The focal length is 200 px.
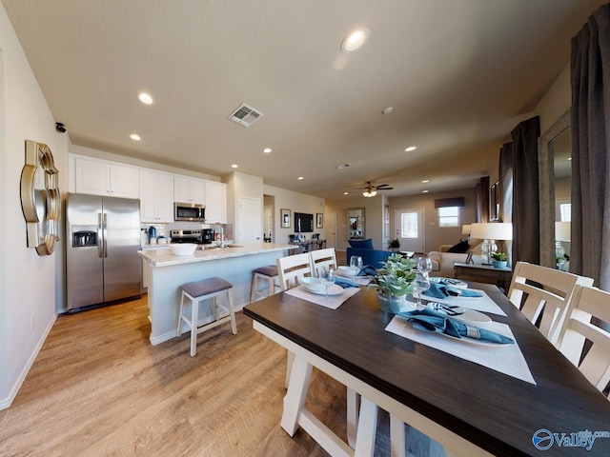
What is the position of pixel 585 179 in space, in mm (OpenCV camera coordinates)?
(1888, -330, 1346)

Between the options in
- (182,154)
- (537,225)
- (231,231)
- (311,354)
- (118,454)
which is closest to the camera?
(311,354)

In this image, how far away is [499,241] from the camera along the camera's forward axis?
366 centimetres

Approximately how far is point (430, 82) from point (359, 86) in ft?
2.18

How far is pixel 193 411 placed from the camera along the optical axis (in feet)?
4.37

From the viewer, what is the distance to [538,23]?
1374mm

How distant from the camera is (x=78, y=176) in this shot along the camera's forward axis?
9.71 ft

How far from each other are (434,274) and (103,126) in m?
5.72

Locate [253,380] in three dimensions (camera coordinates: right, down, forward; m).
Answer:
(-0.42, 1.22, 1.60)

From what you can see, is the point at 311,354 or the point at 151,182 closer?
the point at 311,354

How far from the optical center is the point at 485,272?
2656 millimetres

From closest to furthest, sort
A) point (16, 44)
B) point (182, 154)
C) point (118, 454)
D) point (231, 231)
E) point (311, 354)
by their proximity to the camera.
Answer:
point (311, 354)
point (118, 454)
point (16, 44)
point (182, 154)
point (231, 231)

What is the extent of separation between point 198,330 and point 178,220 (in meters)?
2.85

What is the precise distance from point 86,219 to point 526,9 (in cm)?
493

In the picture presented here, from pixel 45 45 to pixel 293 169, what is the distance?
3.46 meters

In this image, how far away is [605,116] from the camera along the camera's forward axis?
1.20m

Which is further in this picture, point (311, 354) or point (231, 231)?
point (231, 231)

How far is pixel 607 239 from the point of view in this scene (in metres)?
1.15

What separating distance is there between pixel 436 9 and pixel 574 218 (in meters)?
1.75

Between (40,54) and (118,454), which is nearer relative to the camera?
(118,454)

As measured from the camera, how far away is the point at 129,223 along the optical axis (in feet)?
10.4

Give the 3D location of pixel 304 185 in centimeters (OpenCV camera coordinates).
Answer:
(-1, -131, 604)

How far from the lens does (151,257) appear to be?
2.03m
